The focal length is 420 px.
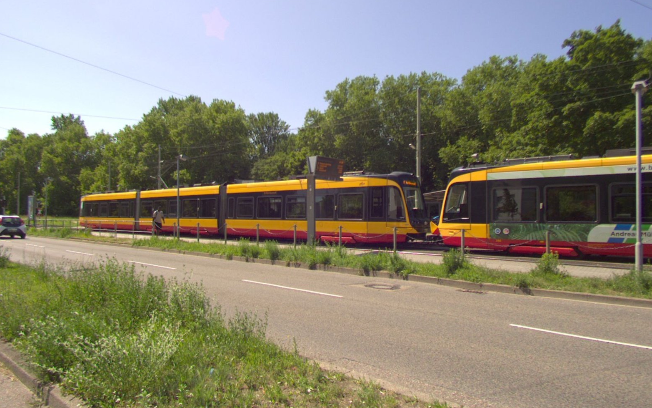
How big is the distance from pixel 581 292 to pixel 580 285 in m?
0.28

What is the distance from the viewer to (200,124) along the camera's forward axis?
7821 cm

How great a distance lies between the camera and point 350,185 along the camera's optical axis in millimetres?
19776

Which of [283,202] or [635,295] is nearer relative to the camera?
[635,295]

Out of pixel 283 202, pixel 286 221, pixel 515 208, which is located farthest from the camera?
pixel 283 202

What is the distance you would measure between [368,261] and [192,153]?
72.4 m

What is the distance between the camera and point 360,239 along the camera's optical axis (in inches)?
761

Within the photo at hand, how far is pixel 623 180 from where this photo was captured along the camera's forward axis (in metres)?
13.5

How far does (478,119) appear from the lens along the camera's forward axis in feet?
177

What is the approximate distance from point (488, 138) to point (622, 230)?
45155mm

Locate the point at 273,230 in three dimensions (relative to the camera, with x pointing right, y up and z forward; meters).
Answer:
(-2.93, -1.41, 22.87)

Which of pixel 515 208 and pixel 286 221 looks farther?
pixel 286 221

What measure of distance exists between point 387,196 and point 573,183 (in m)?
7.02

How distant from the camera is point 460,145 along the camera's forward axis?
202 feet

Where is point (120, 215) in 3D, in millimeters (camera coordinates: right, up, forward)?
(-17637, -940, 34683)

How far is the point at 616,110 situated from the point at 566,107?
144 inches

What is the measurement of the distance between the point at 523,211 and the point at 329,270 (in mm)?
8164

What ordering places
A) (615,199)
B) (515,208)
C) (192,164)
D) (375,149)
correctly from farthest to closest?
1. (192,164)
2. (375,149)
3. (515,208)
4. (615,199)

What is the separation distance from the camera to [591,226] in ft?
45.7

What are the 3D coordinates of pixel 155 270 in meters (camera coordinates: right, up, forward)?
(-4.83, -1.84, 11.50)

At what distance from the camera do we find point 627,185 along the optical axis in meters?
13.4

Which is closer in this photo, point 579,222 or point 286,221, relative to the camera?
point 579,222

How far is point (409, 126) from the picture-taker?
206ft
